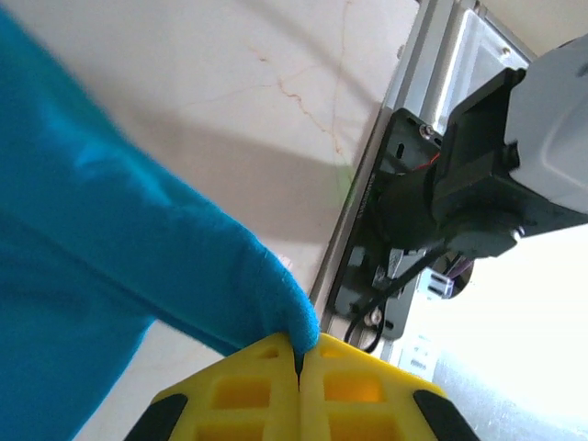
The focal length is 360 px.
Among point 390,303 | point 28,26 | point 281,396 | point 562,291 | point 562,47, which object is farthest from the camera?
point 562,291

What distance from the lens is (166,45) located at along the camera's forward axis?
253 millimetres

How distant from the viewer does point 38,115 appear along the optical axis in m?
0.198

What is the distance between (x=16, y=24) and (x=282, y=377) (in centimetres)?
26.1

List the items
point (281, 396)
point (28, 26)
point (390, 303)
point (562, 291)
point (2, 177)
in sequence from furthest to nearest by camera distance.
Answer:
point (562, 291)
point (390, 303)
point (28, 26)
point (2, 177)
point (281, 396)

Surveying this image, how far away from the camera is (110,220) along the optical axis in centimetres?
19.7

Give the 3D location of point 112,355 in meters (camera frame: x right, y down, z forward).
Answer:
(-0.102, 0.076, 0.202)

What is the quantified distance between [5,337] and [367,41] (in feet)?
1.155

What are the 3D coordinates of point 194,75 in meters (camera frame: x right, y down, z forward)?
(-0.072, -0.104, 0.258)

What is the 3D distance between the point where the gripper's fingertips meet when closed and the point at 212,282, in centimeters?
10.5

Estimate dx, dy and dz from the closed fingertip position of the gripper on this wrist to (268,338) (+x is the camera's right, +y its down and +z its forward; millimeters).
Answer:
(-8, -6, -5)

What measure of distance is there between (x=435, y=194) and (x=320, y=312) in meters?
0.123

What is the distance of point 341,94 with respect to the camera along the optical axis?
1.035 feet

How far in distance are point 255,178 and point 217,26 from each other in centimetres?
12.1

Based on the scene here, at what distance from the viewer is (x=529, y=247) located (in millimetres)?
397

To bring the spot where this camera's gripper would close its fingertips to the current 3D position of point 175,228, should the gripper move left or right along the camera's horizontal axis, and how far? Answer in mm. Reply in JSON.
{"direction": "left", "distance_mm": 67}

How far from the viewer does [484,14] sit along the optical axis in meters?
0.432

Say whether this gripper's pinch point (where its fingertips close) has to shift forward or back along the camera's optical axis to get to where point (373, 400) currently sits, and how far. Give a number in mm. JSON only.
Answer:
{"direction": "back", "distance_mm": 22}

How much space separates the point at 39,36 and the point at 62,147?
0.079m

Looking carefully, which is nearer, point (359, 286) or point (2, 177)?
point (2, 177)

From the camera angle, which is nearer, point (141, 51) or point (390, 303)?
point (141, 51)

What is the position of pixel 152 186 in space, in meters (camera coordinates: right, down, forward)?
(-0.083, -0.019, 0.210)

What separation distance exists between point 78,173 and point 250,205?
10.9 centimetres

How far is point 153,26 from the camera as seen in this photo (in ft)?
0.824

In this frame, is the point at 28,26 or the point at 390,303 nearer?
the point at 28,26

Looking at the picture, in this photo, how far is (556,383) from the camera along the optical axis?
1.240 ft

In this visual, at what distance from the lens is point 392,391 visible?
64 mm
